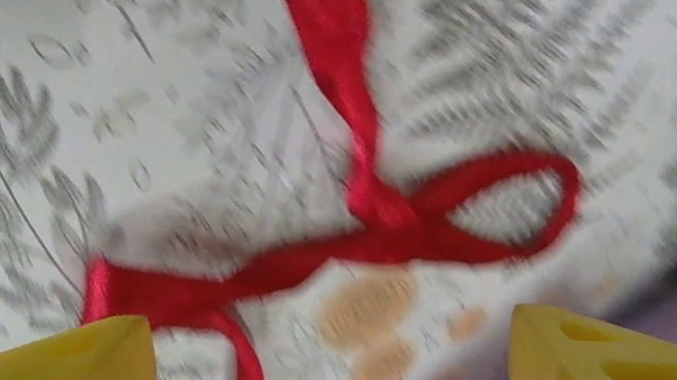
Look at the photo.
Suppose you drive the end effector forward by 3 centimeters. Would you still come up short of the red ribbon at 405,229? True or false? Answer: True.
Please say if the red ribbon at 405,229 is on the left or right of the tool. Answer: My answer: right.
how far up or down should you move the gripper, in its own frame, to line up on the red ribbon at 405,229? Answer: You'd move 4.2 centimeters down.
